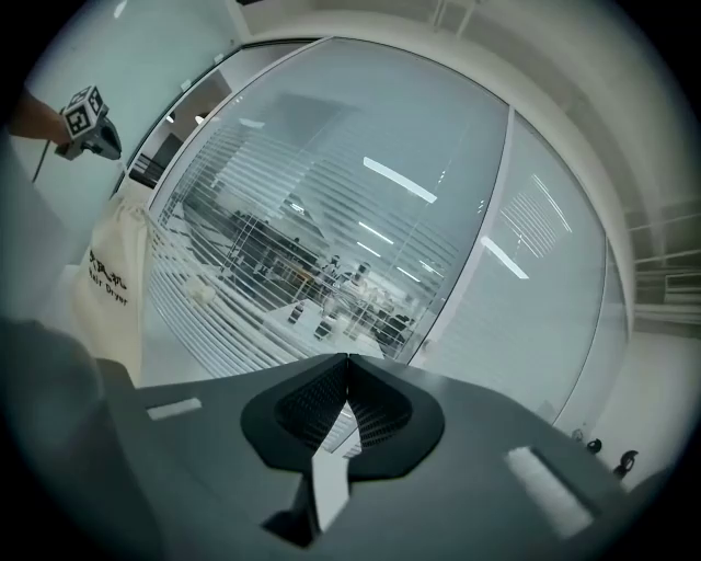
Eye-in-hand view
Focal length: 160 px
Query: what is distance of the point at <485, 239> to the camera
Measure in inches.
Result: 14.7 inches.
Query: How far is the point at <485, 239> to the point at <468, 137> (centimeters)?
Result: 37.7 centimeters.
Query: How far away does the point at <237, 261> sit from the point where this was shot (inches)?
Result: 15.5 inches.
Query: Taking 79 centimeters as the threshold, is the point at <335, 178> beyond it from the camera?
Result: No.
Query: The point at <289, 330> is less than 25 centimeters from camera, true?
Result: No.
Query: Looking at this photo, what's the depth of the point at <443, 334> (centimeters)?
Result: 36.0 centimeters.
